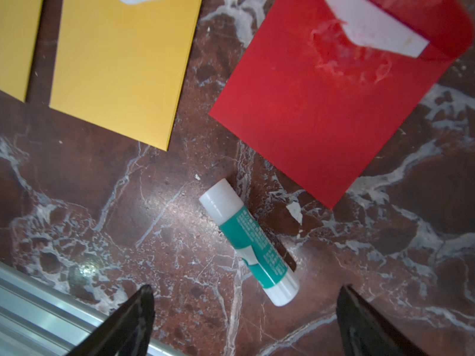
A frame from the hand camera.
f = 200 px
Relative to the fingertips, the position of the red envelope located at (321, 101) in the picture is higher.
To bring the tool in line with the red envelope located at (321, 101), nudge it right.
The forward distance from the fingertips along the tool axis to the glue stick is 3.9 cm.
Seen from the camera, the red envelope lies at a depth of 13.3 cm.
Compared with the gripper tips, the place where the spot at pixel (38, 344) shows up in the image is lower.
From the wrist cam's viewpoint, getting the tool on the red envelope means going up.
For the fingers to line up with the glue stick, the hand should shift 0.2 cm to the right.
